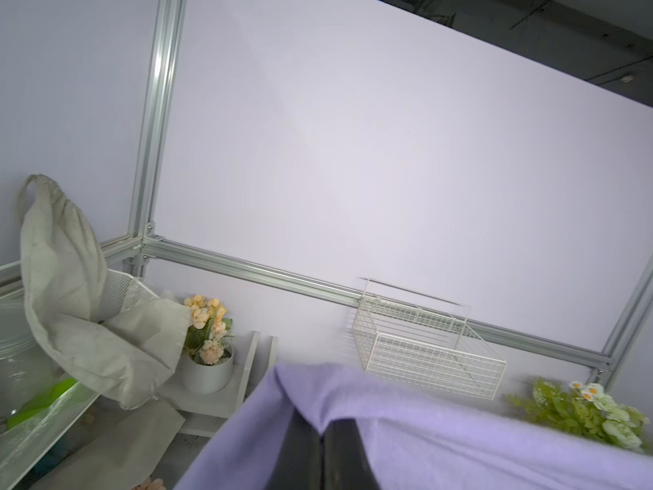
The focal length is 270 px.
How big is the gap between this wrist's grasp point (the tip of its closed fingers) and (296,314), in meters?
0.579

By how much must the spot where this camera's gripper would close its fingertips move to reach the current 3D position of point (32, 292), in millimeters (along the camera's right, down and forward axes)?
(-288, -6, 173)

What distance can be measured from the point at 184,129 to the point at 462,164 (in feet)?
2.037

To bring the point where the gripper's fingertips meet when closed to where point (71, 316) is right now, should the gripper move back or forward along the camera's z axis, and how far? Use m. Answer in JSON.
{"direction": "forward", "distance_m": 0.216}

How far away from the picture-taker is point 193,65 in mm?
564

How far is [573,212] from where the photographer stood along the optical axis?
2.209 feet

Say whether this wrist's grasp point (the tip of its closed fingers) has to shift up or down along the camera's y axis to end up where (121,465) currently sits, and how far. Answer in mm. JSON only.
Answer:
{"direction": "down", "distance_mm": 230}

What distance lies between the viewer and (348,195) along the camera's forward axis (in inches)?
24.75

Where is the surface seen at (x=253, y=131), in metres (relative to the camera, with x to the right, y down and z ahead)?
(-0.158, -0.231, 0.594)

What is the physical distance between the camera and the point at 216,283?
0.637 metres

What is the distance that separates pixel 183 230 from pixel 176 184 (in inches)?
3.72

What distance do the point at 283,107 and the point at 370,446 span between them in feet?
1.993

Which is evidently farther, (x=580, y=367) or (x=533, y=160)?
(x=580, y=367)

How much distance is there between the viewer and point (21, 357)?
313 millimetres

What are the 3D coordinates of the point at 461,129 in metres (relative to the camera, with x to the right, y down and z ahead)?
(0.306, -0.244, 0.618)

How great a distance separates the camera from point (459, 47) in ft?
1.930

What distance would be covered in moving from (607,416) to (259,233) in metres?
0.855

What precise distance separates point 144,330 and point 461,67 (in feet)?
2.493

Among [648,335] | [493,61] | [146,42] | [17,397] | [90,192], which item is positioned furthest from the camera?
[648,335]

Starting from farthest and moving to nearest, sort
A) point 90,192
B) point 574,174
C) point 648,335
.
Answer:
point 648,335, point 574,174, point 90,192

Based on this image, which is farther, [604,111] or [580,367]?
[580,367]

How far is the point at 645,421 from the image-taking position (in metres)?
0.606

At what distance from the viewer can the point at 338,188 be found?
0.625m

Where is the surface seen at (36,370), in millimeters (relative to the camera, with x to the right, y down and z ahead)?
(-337, 136, 320)

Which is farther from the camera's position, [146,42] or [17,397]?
[146,42]

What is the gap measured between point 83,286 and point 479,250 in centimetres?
75.6

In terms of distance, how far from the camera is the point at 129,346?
307 millimetres
